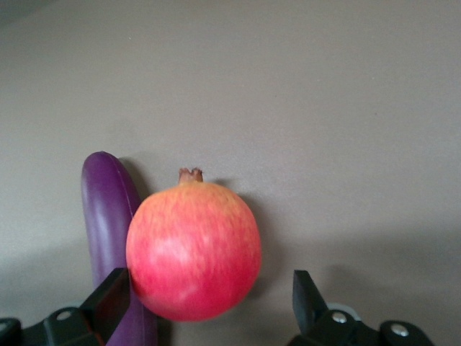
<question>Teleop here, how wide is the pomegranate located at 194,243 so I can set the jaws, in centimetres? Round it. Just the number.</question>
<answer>8</answer>
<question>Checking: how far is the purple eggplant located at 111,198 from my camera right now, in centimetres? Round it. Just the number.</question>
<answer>19</answer>
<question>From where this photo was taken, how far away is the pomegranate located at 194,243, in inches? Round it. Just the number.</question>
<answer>5</answer>
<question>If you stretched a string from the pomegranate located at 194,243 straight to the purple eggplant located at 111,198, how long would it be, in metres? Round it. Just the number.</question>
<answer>0.09</answer>
